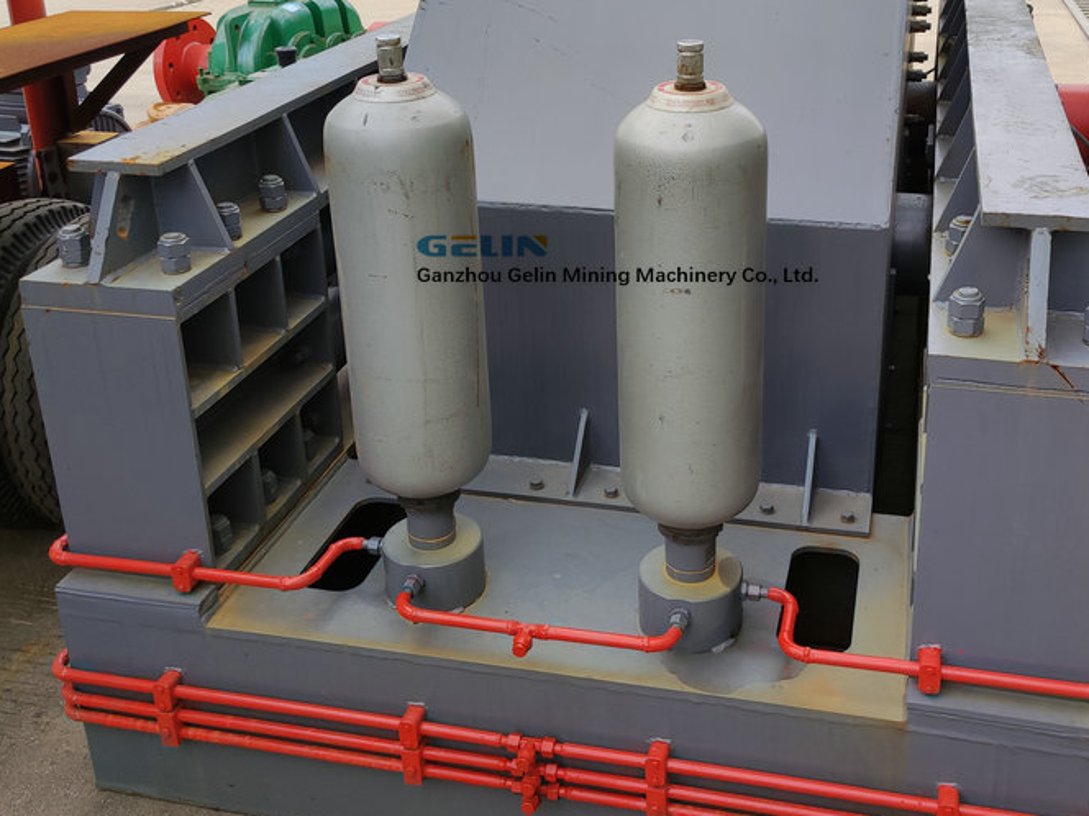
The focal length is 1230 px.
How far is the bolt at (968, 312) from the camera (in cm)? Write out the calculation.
Edges: (966, 286), (966, 338)
Real size: about 7.7 cm
Size in the image = 338 - 286 = 52 px
Distance from the camera = focal length * real size / size in the image = 1230 * 7.7 / 52 = 182.1 cm
